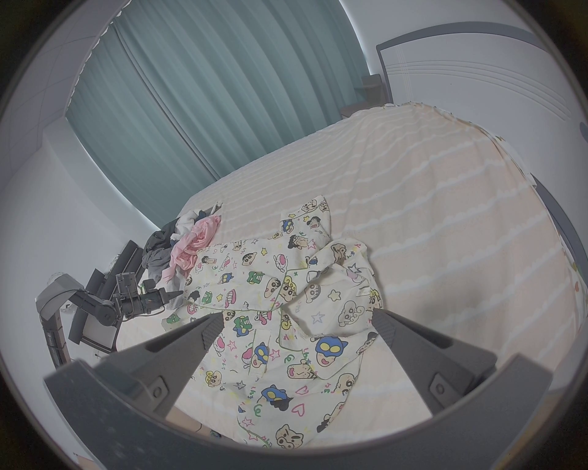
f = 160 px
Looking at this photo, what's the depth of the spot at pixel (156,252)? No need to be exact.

It's about 0.57 m away.

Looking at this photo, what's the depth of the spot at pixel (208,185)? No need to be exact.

It's about 1.62 m away.

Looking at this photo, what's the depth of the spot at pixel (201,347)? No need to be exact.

It's about 0.06 m away.

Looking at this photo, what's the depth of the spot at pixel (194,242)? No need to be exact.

It's about 0.58 m away.

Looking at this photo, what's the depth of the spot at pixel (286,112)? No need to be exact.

It's about 1.13 m away.

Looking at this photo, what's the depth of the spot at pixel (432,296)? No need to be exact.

It's about 0.19 m away.

